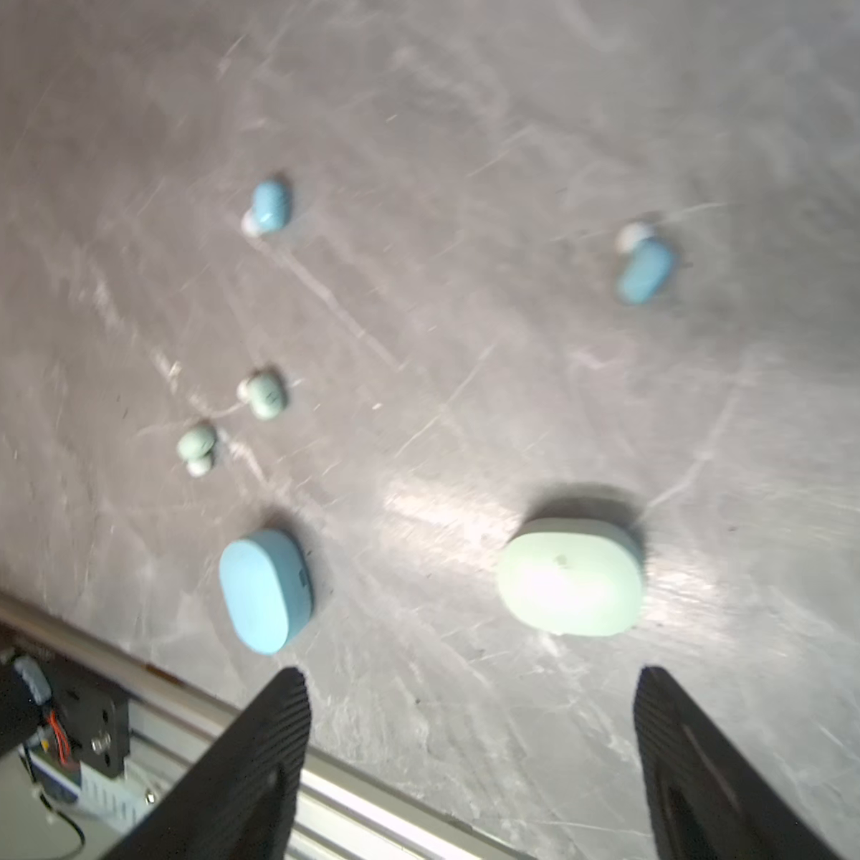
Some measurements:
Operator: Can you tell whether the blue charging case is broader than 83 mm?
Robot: Nope.
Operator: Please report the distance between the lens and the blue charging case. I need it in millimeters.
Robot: ~250 mm.
